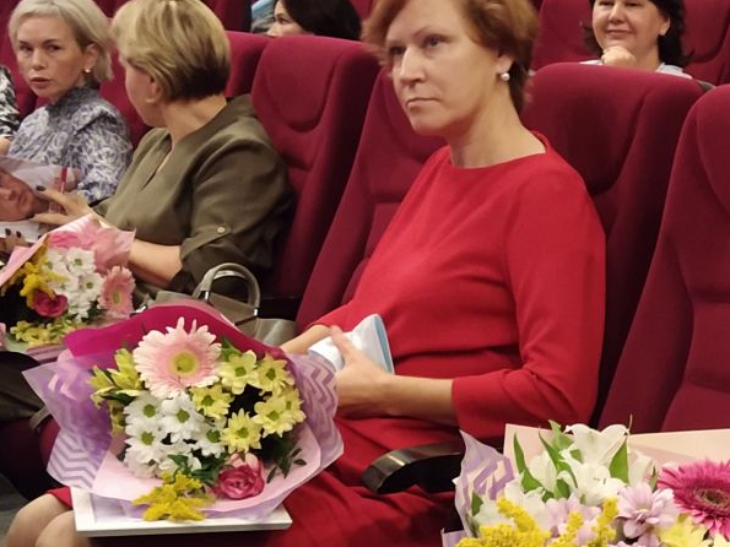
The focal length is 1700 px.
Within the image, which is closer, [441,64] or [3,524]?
[441,64]

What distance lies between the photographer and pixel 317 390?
1.95 meters

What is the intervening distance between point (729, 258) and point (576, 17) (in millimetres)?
2975

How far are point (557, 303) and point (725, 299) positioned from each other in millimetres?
221

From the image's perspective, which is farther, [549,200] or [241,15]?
[241,15]

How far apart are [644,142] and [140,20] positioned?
1.36 meters

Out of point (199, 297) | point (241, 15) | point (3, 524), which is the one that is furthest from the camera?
point (241, 15)

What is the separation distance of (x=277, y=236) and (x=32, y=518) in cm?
118

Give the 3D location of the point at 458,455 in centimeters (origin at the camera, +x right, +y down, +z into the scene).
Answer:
(11, 21, 199)

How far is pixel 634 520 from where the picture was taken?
43.1 inches

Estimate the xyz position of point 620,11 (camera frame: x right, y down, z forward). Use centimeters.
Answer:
(58, -60, 388)

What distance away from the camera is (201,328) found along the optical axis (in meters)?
1.97

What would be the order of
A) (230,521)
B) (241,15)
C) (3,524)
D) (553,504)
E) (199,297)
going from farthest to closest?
(241,15) > (3,524) > (199,297) > (230,521) > (553,504)

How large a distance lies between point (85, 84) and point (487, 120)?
1774mm

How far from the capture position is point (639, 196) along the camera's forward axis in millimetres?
2192

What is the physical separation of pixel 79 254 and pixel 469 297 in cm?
68

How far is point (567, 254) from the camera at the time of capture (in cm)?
213

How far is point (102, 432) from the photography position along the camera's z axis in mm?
2030

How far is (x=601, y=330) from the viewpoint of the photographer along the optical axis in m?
2.13

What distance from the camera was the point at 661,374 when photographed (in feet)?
6.77

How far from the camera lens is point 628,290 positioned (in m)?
2.19

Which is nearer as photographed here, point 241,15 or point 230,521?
point 230,521

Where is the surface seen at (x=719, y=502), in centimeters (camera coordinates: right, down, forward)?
(23, 15, 110)
